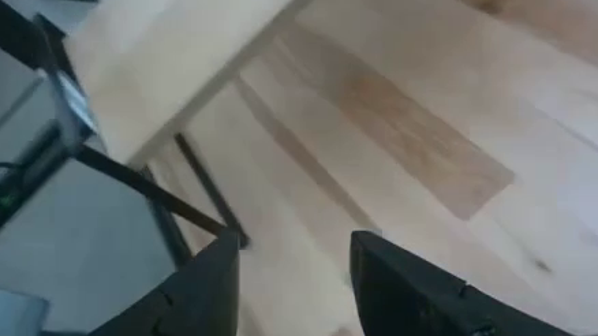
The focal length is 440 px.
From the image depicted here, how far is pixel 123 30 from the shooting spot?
1.109 feet

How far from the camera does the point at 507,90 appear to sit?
33.5cm

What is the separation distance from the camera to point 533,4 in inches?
13.98

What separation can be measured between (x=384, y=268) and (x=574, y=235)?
240mm

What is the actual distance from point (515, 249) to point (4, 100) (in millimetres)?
2625

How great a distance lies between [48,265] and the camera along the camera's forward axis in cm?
158.1

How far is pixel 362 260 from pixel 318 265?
0.25m

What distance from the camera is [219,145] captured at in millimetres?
445

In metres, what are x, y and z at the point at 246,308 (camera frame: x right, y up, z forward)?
(-0.043, -0.112, 0.353)

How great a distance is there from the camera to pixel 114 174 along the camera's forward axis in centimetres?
26.0

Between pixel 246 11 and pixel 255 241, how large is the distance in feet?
0.62

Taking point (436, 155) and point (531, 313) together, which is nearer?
point (531, 313)

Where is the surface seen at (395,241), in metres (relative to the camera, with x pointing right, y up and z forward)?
(0.067, -0.052, 0.323)

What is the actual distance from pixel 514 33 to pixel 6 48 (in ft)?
1.59

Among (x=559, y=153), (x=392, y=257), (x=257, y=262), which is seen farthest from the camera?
(x=257, y=262)

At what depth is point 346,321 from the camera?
0.31 m

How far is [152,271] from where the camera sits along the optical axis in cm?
41.1

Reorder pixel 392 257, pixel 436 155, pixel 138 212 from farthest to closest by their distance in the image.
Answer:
pixel 138 212
pixel 436 155
pixel 392 257

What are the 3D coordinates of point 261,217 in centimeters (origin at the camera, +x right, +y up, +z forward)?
(-3.4, -4.3, 38.3)

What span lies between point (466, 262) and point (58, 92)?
289mm

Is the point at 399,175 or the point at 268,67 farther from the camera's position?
the point at 268,67

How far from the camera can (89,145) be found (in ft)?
0.80

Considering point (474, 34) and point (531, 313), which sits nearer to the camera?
point (531, 313)
